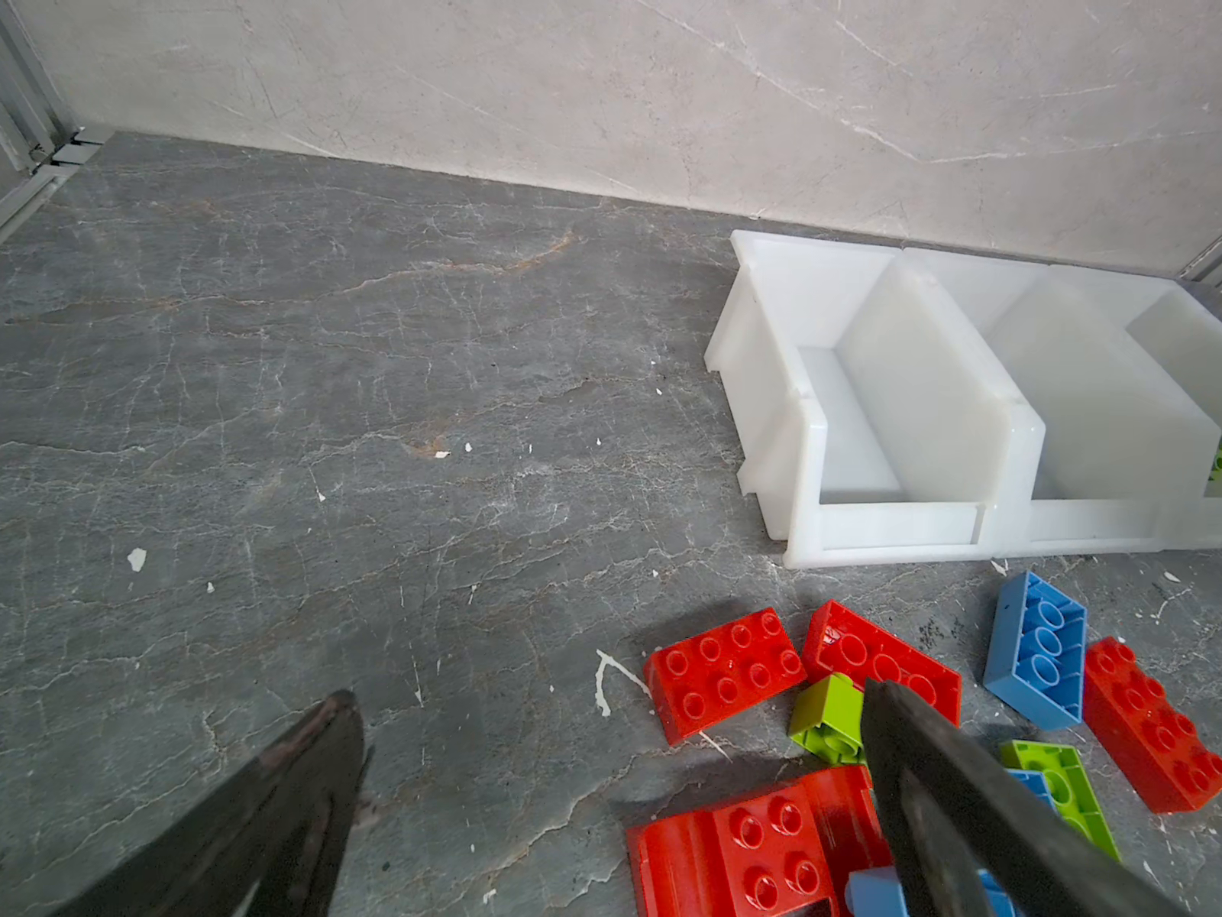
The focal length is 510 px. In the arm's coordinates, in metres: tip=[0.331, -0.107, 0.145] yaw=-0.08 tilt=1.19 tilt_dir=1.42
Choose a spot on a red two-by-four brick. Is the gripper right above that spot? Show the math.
Red two-by-four brick: pixel (1178, 775)
Where the gripper would land: (553, 828)
Error right in the image ≈ 0.280 m
Error up in the image ≈ 0.017 m
Image right, in the arm's axes = (cos(yaw), sin(yaw)) = (cos(-0.08), sin(-0.08)) = (0.997, -0.080)
Image up, in the arm's axes = (-sin(yaw), cos(yaw)) = (0.080, 0.997)
Move = error right * image right + error up * image up = 0.280 * (0.997, -0.080) + 0.017 * (0.080, 0.997) = (0.281, -0.005) m
Target = tip + move = (0.331, -0.107) + (0.281, -0.005) = (0.612, -0.112) m
Length of the move = sqrt(0.281^2 + (-0.005)^2) = 0.281 m
Lined up (within 0.02 m)? 0.281 >= 0.02, so no
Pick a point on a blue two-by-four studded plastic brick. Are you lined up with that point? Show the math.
Blue two-by-four studded plastic brick: pixel (1040, 632)
Where the gripper would land: (553, 828)
Error right in the image ≈ 0.238 m
Error up in the image ≈ 0.074 m
Image right, in the arm's axes = (cos(yaw), sin(yaw)) = (cos(-0.08), sin(-0.08)) = (0.997, -0.080)
Image up, in the arm's axes = (-sin(yaw), cos(yaw)) = (0.080, 0.997)
Move = error right * image right + error up * image up = 0.238 * (0.997, -0.080) + 0.074 * (0.080, 0.997) = (0.243, 0.055) m
Target = tip + move = (0.331, -0.107) + (0.243, 0.055) = (0.574, -0.052) m
Length of the move = sqrt(0.243^2 + 0.055^2) = 0.249 m
Lined up (within 0.02 m)? 0.249 >= 0.02, so no
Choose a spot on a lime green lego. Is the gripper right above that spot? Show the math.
Lime green lego: pixel (1029, 756)
Where the gripper would land: (553, 828)
Error right in the image ≈ 0.211 m
Error up in the image ≈ 0.024 m
Image right, in the arm's axes = (cos(yaw), sin(yaw)) = (cos(-0.08), sin(-0.08)) = (0.997, -0.080)
Image up, in the arm's axes = (-sin(yaw), cos(yaw)) = (0.080, 0.997)
Move = error right * image right + error up * image up = 0.211 * (0.997, -0.080) + 0.024 * (0.080, 0.997) = (0.212, 0.007) m
Target = tip + move = (0.331, -0.107) + (0.212, 0.007) = (0.543, -0.100) m
Length of the move = sqrt(0.212^2 + 0.007^2) = 0.212 m
Lined up (within 0.02 m)? 0.212 >= 0.02, so no
